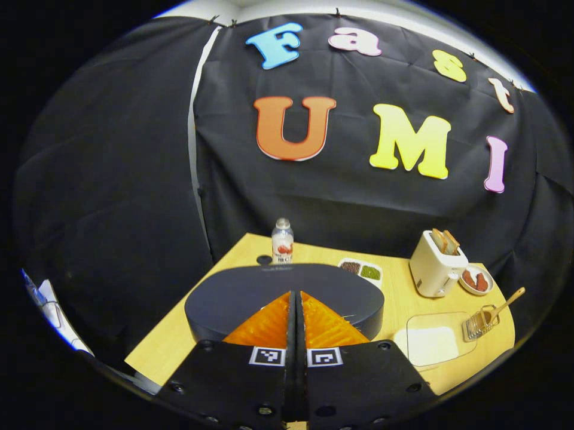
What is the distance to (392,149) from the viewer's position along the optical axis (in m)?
0.599

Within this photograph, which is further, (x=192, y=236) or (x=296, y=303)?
(x=192, y=236)

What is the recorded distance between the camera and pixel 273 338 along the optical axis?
0.082 metres

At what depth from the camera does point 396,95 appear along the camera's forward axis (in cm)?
51.2

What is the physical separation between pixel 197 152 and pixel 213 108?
0.244 metres

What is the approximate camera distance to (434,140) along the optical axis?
52.2 cm

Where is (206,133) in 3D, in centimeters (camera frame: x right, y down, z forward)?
(-37.1, -41.7, 73.7)

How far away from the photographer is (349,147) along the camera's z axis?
0.645 m

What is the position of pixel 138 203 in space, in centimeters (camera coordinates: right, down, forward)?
(-58.9, -5.1, 58.1)

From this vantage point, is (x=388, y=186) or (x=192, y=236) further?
(x=192, y=236)

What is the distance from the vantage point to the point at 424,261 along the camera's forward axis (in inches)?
17.49

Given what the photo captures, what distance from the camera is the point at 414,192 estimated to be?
0.617 m

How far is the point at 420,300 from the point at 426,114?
0.774 meters

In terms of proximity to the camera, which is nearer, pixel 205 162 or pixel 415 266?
pixel 415 266

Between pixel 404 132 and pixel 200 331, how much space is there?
0.822 meters

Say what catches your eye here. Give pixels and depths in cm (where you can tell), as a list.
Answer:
- dark rice cooker (256,295)
- small bottle (282,242): 51.1 cm
- wire chopstick holder (480,323)
- wooden spoon (506,304)

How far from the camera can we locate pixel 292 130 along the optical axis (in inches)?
26.81

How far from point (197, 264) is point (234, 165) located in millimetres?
625
